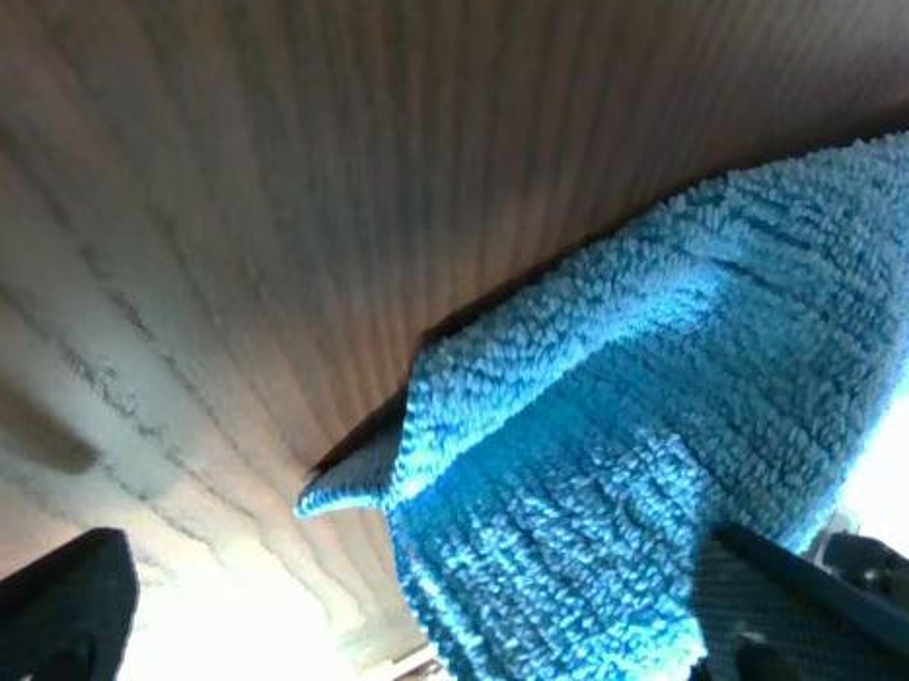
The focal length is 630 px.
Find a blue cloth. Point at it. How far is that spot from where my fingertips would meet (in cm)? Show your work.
Where the fingertips would meet: at (396, 555), depth ≈ 9.5 cm
Blue cloth: at (651, 407), depth ≈ 9.9 cm
Forward = object depth − fingertip depth = 9.9 − 9.5 = 0.4 cm
Right of the fingertips ≈ 4.0 cm
Down from the fingertips ≈ -2.2 cm
Distance = √(forward² + right² + down²) = √(0.4² + 4.0² + (-2.2)²) = 4.6 cm
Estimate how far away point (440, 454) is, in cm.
10.3
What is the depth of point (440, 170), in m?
0.072
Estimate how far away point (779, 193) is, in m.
0.097
